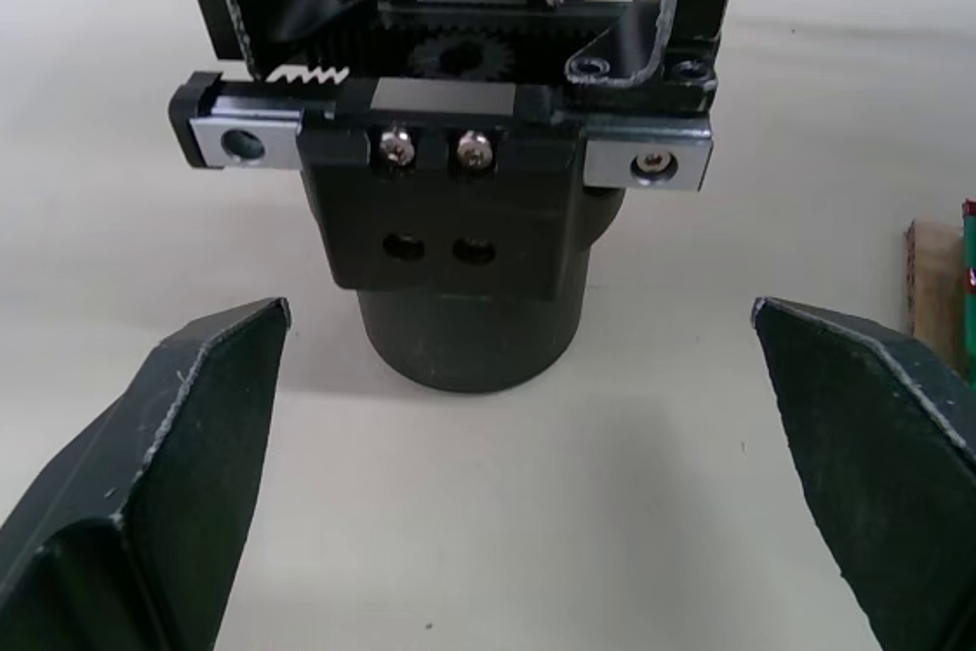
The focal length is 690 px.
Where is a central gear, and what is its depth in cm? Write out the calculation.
Position in the image: (447, 54)
Opposite edges: (409, 57), (512, 57)
Apparent size = 512 − 409 = 103 px
Real size ≈ 1.5 cm
Depth = focal length × real size ÷ apparent size = 690 × 1.5 ÷ 103 = 10.0 cm
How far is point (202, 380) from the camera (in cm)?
7.2
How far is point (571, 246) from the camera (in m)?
0.09
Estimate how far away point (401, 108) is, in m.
0.08
